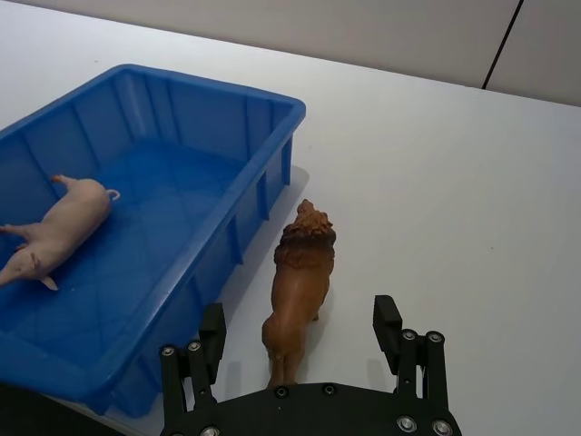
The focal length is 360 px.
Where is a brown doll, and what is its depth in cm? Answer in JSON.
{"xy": [298, 282], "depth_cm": 18.7}
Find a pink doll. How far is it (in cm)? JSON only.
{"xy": [62, 228], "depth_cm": 23.8}
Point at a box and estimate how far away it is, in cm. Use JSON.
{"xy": [201, 118], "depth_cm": 32.0}
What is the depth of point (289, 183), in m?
0.317
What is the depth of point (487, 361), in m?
0.219
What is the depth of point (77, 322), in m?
0.224
